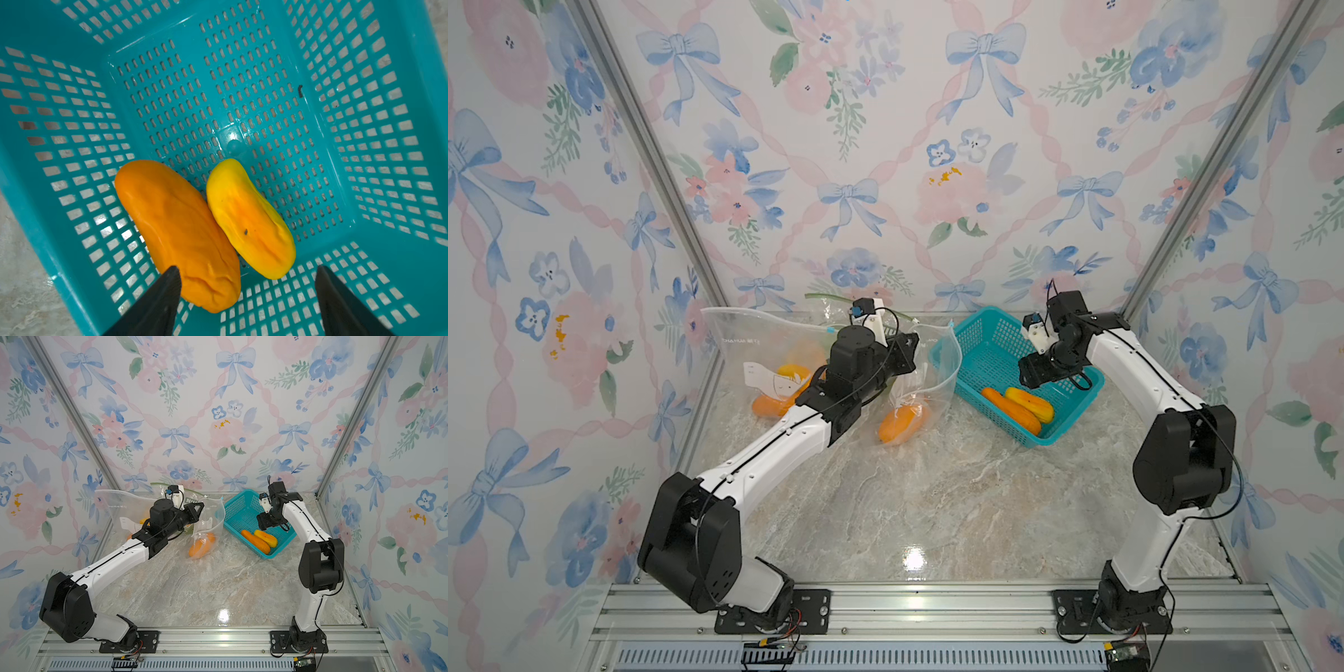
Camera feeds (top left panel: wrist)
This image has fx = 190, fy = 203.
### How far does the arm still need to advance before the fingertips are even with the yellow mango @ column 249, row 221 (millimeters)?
75 millimeters

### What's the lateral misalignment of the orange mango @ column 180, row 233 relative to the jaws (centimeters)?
left 6.0 centimeters

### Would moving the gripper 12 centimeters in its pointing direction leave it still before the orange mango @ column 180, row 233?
no

